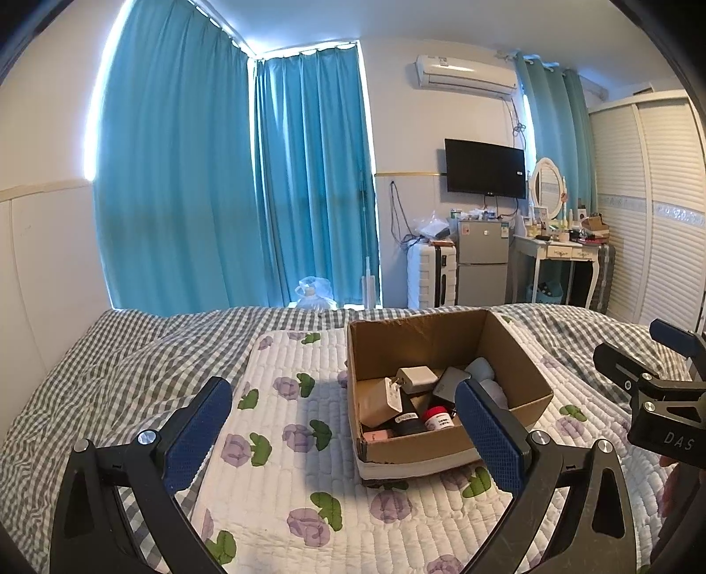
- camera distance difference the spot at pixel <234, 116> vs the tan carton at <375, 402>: 117.7 cm.
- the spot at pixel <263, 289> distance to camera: 213.7 cm.
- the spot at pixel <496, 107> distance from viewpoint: 158.5 cm.
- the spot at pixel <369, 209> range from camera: 210.0 cm.
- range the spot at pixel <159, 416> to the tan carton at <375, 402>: 28.3 cm.
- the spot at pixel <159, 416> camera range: 26.9 cm.
